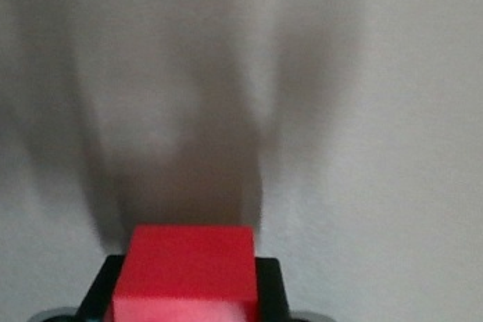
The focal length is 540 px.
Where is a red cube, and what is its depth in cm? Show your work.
Pixel: (186, 301)
Edges: (114, 319), (256, 319)
Span in pixels = 256 - 114 = 142 px
True span: about 3.4 cm
Distance from the camera = focal length * true span / span in pixels = 540 * 3.4 / 142 = 12.9 cm
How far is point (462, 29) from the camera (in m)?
0.150
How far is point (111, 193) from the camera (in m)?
0.163
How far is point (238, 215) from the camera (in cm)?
16.9
